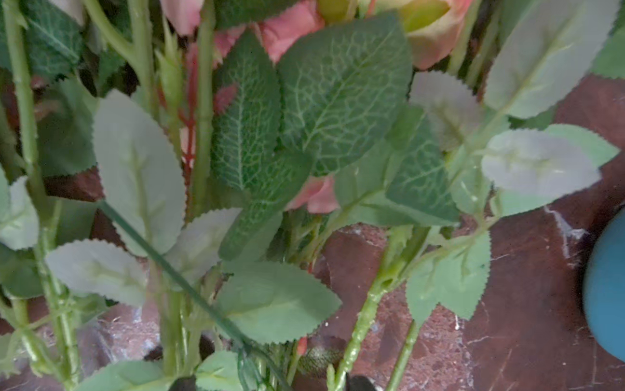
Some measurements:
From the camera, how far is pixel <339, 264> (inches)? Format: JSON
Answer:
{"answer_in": 6.5}
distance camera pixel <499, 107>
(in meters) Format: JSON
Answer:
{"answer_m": 0.107}
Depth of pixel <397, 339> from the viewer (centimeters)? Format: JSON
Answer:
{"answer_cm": 18.2}
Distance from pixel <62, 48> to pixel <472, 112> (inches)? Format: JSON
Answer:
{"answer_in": 5.2}
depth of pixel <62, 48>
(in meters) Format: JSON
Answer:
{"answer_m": 0.095}
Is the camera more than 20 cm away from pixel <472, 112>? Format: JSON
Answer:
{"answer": false}
